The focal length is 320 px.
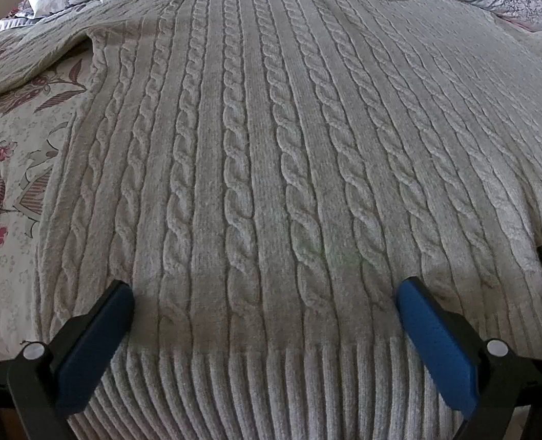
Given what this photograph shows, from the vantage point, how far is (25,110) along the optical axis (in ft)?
0.596

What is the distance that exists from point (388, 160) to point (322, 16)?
170 millimetres

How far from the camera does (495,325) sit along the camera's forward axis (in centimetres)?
9.8

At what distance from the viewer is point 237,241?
0.121 meters

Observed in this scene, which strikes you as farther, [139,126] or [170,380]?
[139,126]

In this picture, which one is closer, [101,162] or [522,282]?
[522,282]

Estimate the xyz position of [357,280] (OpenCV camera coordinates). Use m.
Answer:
(0.032, 0.023, 0.112)

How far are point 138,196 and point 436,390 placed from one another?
0.145 meters

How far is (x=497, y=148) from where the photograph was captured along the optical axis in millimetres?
148

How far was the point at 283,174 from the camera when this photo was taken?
0.138 meters

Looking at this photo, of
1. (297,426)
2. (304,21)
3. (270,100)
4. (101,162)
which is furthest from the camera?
(304,21)

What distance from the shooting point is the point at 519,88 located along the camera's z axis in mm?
189

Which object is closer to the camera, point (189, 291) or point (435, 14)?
point (189, 291)

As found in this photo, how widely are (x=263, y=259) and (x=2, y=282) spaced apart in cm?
13.2

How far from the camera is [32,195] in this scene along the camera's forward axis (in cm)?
14.0

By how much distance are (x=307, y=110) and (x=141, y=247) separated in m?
0.107

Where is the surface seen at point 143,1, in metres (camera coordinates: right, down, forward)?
(-0.139, -0.235, 0.261)

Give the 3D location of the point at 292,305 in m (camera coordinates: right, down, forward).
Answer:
(0.007, 0.030, 0.108)

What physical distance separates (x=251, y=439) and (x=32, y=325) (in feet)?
0.323

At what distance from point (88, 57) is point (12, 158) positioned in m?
0.120

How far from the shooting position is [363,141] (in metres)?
0.148

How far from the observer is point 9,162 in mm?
153

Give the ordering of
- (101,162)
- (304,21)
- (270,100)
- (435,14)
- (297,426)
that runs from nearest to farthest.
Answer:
(297,426)
(101,162)
(270,100)
(304,21)
(435,14)
